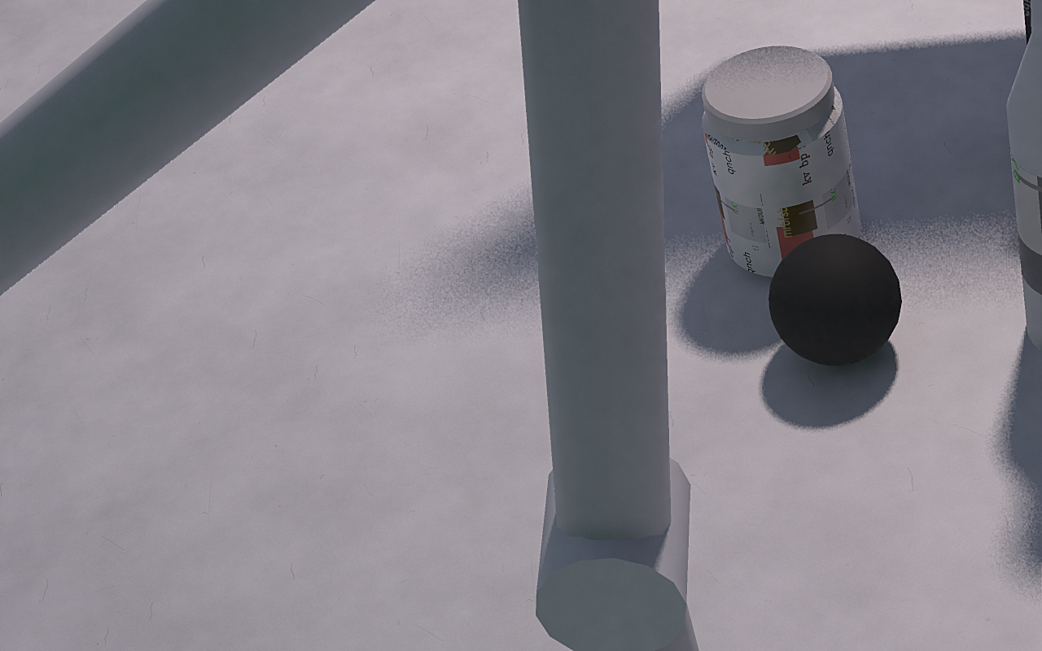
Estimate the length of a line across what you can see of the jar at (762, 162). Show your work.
Physical size ~ 7.2 cm
Opposite edges: (712, 173), (849, 145)
Apparent size = sqrt((849 - 712)**2 + (173 - 145)**2) = 140 px
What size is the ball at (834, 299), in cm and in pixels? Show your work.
Physical size ~ 6.5 cm
Opposite edges: (788, 253), (881, 346)
Apparent size = sqrt((881 - 788)**2 + (346 - 253)**2) = 132 px
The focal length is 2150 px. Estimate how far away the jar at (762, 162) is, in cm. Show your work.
Distance = focal length * physical size / apparent size = 2150 * 7.2 / 140 = 110.6 cm
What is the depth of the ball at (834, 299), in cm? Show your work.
Distance = focal length * physical size / apparent size = 2150 * 6.5 / 132 = 105.9 cm
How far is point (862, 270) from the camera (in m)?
1.059
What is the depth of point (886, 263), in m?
1.072
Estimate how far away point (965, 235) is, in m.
1.155
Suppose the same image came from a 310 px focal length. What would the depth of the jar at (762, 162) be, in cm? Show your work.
Distance = focal length * physical size / apparent size = 310 * 7.2 / 140 = 15.9 cm
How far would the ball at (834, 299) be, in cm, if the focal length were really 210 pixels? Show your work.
Distance = focal length * physical size / apparent size = 210 * 6.5 / 132 = 10.3 cm
